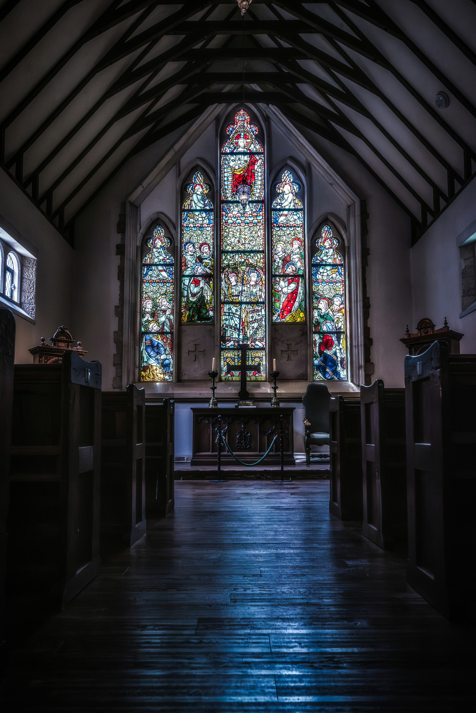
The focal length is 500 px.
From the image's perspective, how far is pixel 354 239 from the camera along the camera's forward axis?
8.95m

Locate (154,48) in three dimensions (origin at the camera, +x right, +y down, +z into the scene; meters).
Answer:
(-1.20, -4.45, 7.17)

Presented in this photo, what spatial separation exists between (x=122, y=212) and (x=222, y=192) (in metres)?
1.90

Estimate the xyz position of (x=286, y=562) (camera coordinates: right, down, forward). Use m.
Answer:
(0.23, 0.99, 2.39)

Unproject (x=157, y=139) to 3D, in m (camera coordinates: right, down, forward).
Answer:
(-1.47, -3.96, 9.05)

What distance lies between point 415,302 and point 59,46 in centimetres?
644

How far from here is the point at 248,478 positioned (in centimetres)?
606

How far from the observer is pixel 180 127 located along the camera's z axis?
9.19 meters

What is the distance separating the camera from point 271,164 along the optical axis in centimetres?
934

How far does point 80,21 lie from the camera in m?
5.60

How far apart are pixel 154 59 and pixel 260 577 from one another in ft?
23.6

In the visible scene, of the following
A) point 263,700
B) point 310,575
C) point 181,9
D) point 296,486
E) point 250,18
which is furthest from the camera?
point 250,18

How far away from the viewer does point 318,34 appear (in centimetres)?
736

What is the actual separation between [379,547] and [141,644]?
155 cm

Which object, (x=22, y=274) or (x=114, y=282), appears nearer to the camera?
(x=22, y=274)

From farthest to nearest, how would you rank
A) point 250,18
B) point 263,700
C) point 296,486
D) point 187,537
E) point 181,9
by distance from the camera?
point 250,18 → point 181,9 → point 296,486 → point 187,537 → point 263,700

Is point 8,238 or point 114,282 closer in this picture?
point 8,238

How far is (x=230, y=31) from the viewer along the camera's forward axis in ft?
22.9

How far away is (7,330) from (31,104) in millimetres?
5582

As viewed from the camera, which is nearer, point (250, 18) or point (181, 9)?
point (181, 9)

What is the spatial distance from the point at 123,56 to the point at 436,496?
6669mm

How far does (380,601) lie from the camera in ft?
6.07

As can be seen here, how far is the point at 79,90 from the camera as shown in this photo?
621 centimetres
